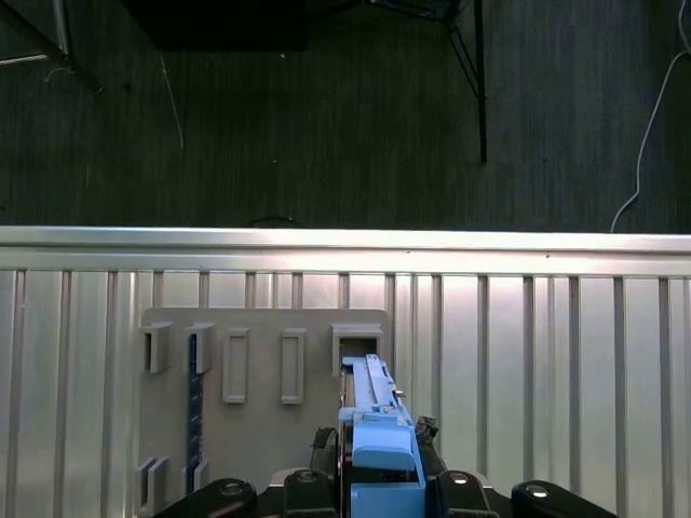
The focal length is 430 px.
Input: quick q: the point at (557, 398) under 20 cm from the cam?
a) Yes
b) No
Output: b) No
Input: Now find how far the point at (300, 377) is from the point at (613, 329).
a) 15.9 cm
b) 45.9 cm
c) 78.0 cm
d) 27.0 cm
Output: d) 27.0 cm
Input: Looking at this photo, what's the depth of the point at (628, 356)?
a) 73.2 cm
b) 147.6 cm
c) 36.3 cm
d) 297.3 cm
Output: c) 36.3 cm
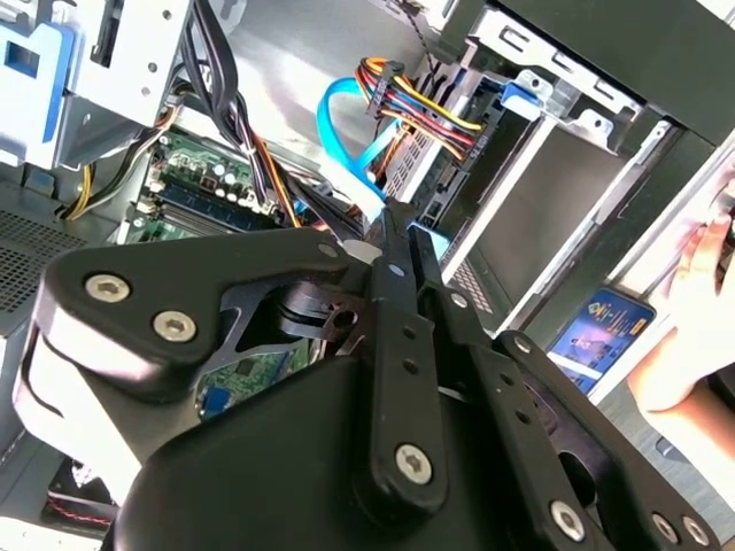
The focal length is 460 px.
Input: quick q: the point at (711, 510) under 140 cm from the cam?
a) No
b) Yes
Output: a) No
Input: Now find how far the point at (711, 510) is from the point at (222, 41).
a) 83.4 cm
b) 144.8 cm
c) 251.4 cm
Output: c) 251.4 cm
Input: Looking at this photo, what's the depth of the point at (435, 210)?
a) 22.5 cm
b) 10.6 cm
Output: a) 22.5 cm
